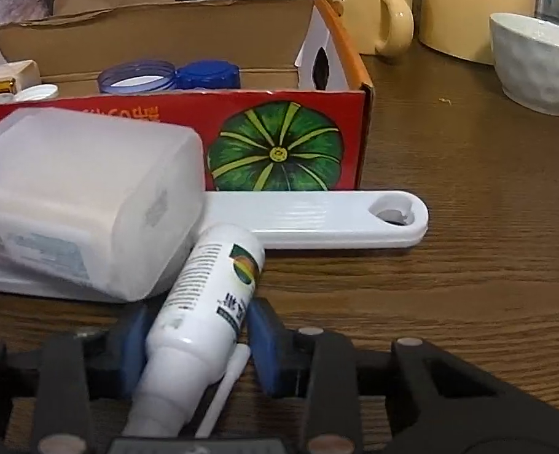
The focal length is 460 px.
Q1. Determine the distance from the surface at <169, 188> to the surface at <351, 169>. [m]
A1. 0.091

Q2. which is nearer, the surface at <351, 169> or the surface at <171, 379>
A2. surface at <171, 379>

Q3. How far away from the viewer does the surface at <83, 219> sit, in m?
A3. 0.124

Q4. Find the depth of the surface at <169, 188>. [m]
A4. 0.144

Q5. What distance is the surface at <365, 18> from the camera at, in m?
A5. 0.427

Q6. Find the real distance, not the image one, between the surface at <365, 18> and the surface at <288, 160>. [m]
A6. 0.303

